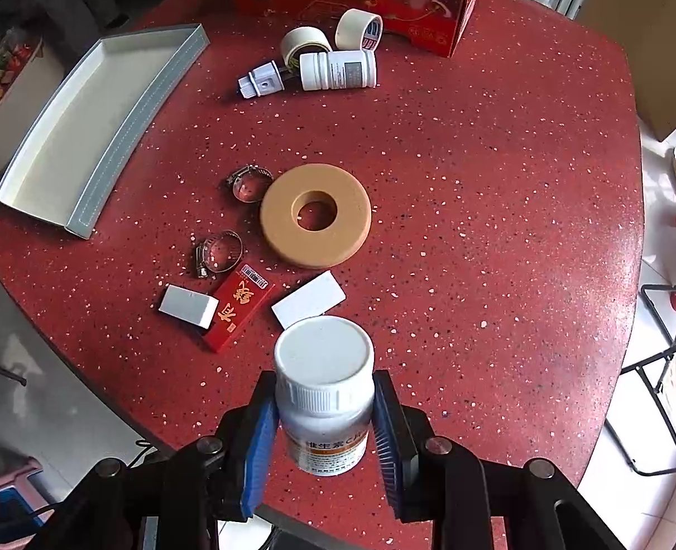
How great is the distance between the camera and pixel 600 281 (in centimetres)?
24.6

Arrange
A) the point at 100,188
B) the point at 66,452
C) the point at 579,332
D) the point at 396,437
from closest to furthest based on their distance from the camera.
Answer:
the point at 396,437 → the point at 579,332 → the point at 100,188 → the point at 66,452

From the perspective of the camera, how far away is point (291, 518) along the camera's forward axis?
211mm

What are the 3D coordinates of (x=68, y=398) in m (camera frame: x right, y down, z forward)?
(-0.852, 0.380, 0.790)

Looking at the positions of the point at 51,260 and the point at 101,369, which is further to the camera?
the point at 51,260

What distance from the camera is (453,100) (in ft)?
0.986

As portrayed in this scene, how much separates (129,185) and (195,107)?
0.108m

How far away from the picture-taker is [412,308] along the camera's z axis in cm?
25.1

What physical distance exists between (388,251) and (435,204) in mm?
57

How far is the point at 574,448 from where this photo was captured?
0.689 ft

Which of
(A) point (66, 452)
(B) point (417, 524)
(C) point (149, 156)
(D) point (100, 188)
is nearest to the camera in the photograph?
(B) point (417, 524)

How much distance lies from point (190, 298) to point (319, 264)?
101 millimetres

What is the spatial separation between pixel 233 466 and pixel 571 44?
1.954 feet

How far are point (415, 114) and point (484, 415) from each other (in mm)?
268

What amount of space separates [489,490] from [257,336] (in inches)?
8.39

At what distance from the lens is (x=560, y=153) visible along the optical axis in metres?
0.281

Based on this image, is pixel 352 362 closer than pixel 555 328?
Yes

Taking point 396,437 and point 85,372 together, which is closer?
point 396,437

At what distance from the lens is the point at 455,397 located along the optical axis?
0.231m

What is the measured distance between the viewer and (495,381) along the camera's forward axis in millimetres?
232

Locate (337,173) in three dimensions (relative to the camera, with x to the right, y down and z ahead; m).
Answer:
(0.000, -0.080, 0.263)

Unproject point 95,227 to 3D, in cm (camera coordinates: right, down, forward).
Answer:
(-24.6, -5.1, 28.6)

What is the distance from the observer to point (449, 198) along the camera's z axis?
27.2 cm
